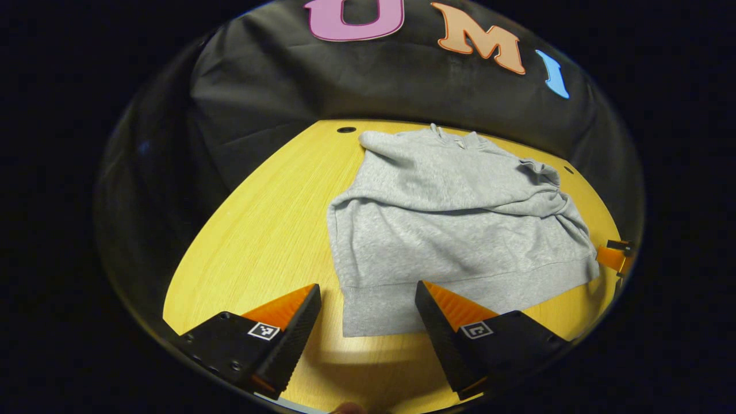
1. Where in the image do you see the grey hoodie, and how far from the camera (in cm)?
(455, 230), 18.6cm
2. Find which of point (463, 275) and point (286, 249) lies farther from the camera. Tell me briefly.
Point (286, 249).
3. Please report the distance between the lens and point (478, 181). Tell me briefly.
23.9cm, roughly.
